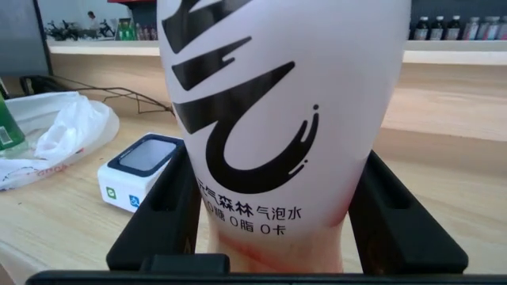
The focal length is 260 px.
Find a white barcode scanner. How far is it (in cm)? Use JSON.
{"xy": [129, 173], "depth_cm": 33.4}
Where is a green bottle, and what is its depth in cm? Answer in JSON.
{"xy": [13, 146], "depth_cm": 51.5}
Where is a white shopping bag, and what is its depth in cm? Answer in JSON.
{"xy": [69, 123], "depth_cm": 50.6}
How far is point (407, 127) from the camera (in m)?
0.505
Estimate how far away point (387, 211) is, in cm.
7.7
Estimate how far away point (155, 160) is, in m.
0.354
